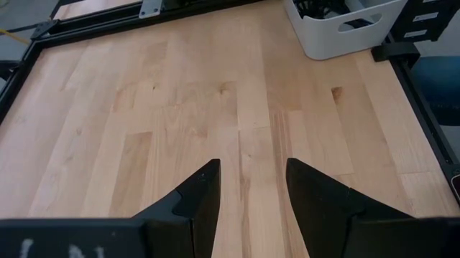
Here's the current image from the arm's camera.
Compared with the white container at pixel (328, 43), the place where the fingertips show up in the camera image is lower.
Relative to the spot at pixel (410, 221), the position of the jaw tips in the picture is higher.
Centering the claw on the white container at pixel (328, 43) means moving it 0.130m to the right and 0.061m up.
